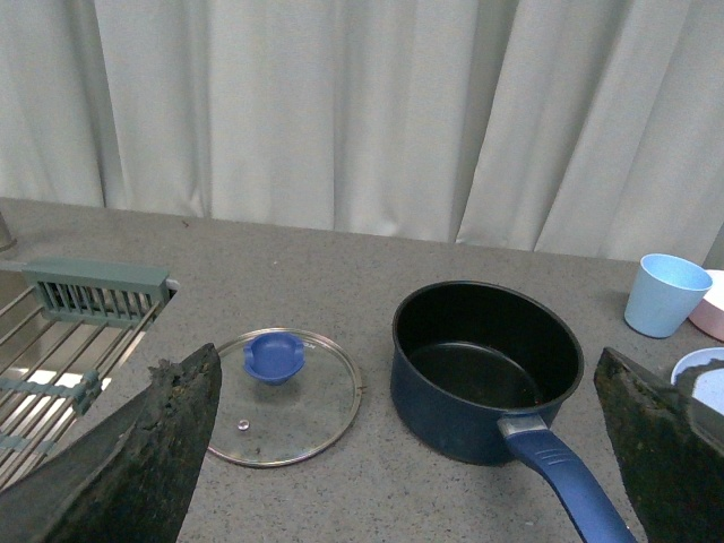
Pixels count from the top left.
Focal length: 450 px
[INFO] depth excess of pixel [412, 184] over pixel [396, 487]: 30.1 centimetres.
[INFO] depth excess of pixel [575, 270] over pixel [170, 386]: 59.9 centimetres.
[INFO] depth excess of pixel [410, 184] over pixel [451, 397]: 32.6 centimetres.
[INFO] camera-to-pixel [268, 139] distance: 66.7 centimetres.
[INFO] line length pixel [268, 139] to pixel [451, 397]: 48.2 centimetres.
